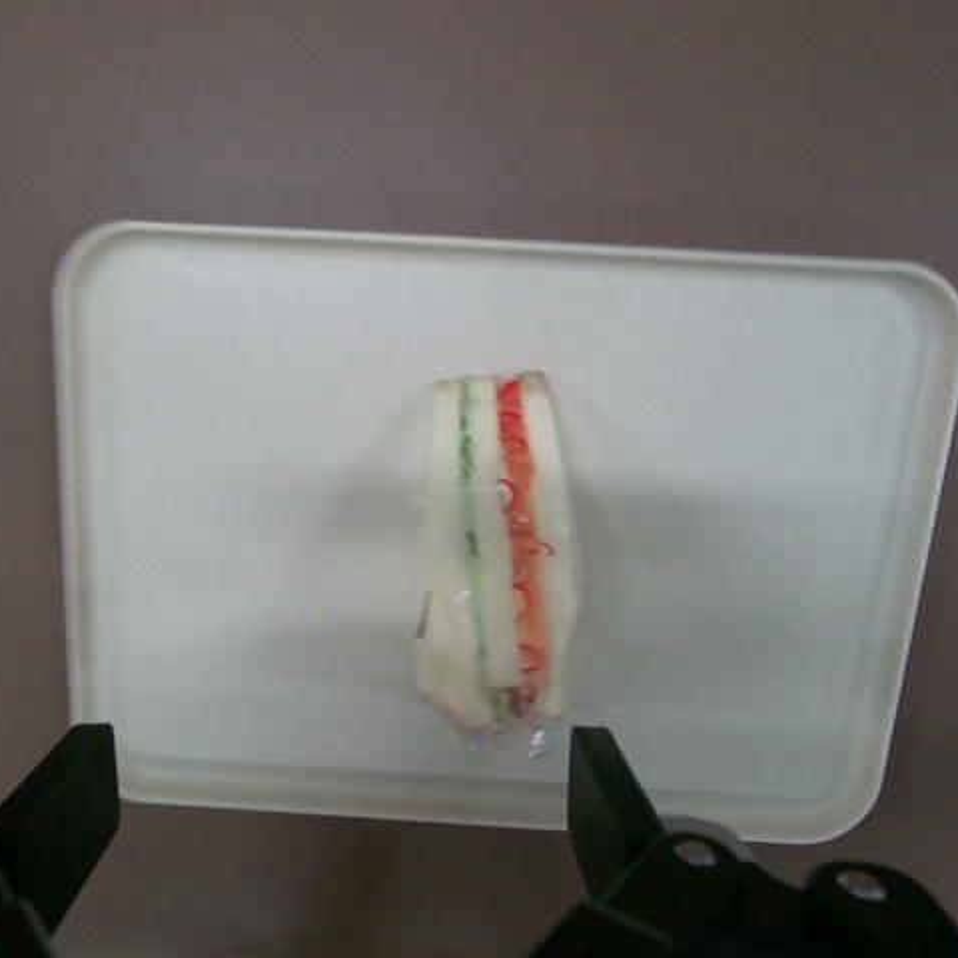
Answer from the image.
In the wrist camera, up or down from the end effector centerline, how far is the tray at (222, 420) in cm? Round it. Tell me briefly.
Should be 5 centimeters up.

remaining TCP advance to the tray at (222, 420) in cm? Round it. Tell me briefly.
19 centimeters.

If I wanted my jaws lined up with the tray at (222, 420), how far would I slide sideways in cm? Round it. Tell me briefly.
7 centimeters to the left, more or less.

